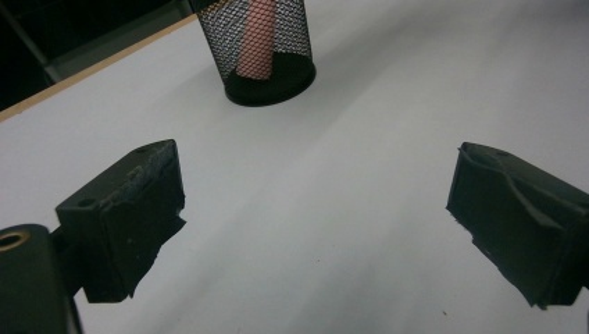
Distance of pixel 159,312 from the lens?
5.4 in
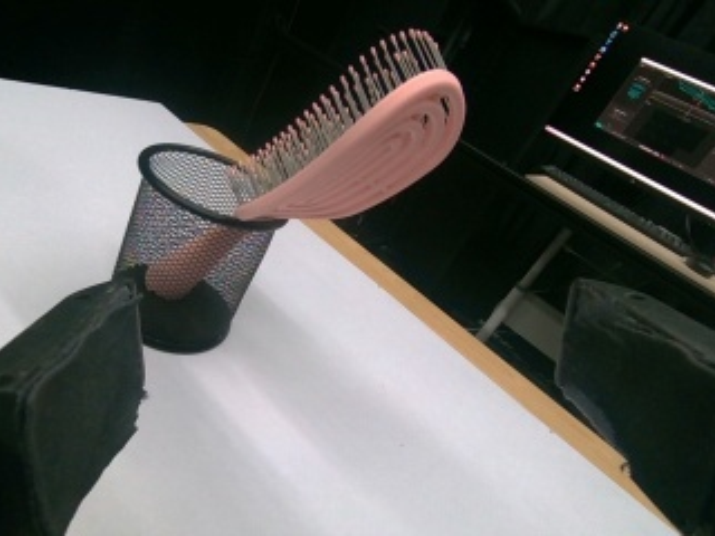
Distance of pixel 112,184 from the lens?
15.9 in
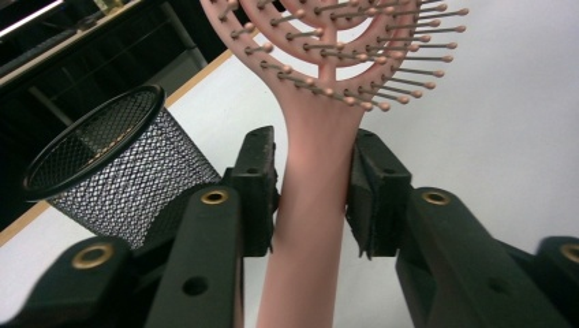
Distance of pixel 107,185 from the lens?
5.6 in
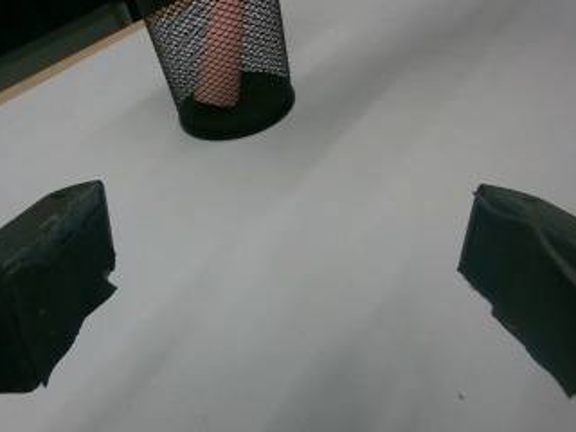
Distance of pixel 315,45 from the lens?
13.1 in
